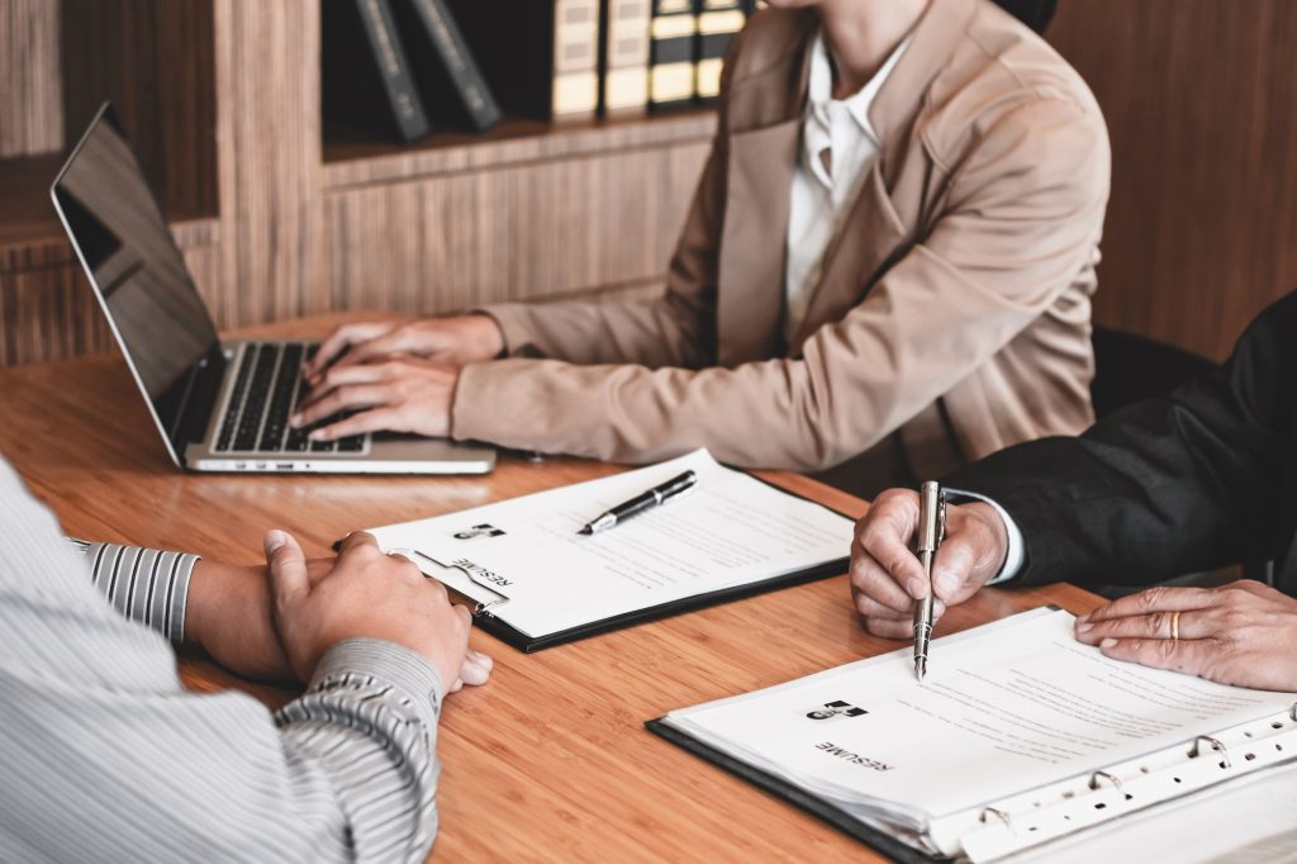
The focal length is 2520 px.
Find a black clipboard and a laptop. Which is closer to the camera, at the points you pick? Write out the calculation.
Black clipboard: pixel (660, 609), depth ≈ 169.3 cm
Laptop: pixel (186, 345), depth ≈ 206.5 cm
Compare the depths: 169.3 < 206.5
Closer to the camera: black clipboard
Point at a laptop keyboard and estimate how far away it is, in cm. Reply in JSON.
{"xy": [274, 406], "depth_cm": 203.7}
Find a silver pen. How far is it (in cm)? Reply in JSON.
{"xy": [927, 558], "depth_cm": 168.0}
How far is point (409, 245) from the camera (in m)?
2.558
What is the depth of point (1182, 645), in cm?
163.2
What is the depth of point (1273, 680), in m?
1.607
